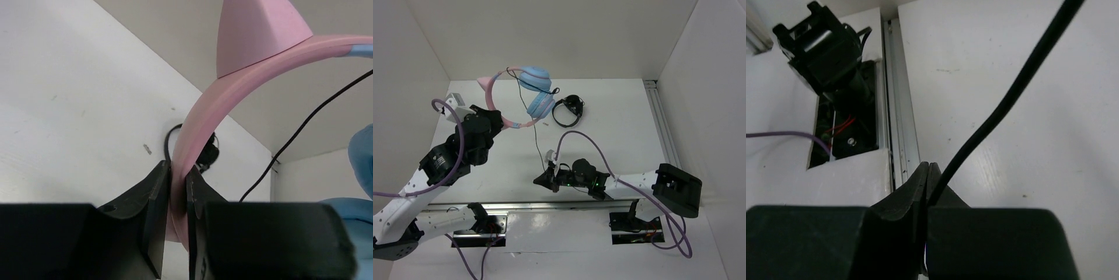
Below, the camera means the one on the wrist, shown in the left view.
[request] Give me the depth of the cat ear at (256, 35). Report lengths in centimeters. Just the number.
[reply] 10.7
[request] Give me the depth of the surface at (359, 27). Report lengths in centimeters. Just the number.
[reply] 51.1
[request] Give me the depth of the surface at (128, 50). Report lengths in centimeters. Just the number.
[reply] 64.7
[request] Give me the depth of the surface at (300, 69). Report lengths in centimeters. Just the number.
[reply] 63.9
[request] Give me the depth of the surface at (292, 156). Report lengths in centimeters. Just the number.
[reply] 99.1
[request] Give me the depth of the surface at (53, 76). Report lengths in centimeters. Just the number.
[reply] 48.8
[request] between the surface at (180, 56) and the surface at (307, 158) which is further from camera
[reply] surface at (307, 158)
